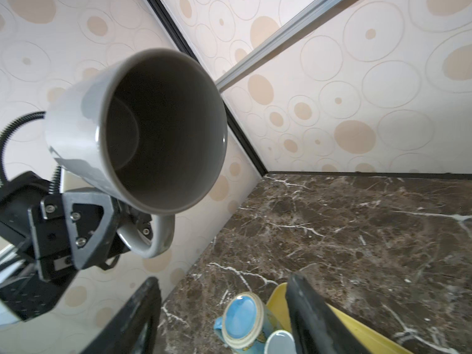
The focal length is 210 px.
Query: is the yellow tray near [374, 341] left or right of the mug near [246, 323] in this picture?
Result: right
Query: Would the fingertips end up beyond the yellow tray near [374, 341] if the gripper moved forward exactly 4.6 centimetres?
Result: nope
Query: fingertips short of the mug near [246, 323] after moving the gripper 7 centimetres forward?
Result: yep
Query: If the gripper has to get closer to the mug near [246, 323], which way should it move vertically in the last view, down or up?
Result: down
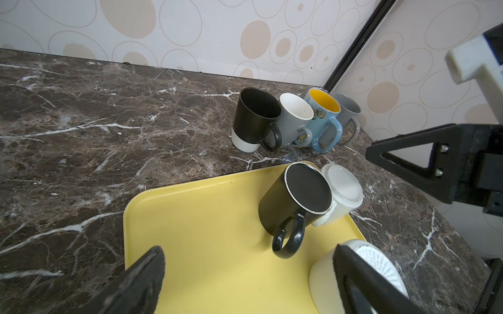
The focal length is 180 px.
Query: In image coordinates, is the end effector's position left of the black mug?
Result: yep
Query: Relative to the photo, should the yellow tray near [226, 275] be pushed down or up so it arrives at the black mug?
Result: up
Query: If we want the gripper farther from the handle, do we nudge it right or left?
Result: left
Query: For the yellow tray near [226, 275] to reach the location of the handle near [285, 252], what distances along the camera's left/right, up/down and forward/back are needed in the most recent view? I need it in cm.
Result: 7.7 centimetres to the right, 3.7 centimetres up and 1.6 centimetres back
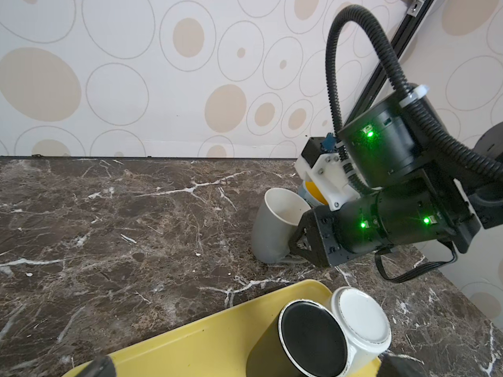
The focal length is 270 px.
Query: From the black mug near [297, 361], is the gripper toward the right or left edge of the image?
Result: left
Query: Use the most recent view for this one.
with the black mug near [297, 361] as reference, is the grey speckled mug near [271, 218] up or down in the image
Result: up
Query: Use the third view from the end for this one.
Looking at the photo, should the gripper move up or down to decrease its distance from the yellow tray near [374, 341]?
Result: down
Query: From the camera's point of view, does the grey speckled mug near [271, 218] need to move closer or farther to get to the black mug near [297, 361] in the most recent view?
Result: closer
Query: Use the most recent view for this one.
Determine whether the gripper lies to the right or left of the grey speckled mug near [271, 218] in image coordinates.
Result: left
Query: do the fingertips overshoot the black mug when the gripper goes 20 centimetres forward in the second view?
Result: yep
